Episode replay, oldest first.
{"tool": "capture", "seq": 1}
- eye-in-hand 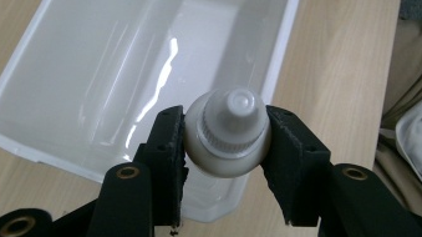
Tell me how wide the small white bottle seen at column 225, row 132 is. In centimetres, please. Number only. 3.0
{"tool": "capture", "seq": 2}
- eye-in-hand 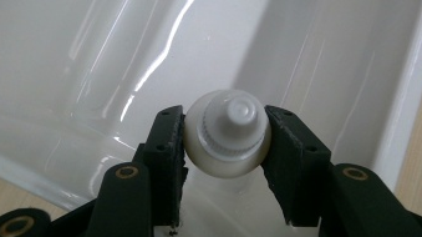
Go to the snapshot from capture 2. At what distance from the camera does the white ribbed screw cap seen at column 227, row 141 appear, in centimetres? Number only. 8.4
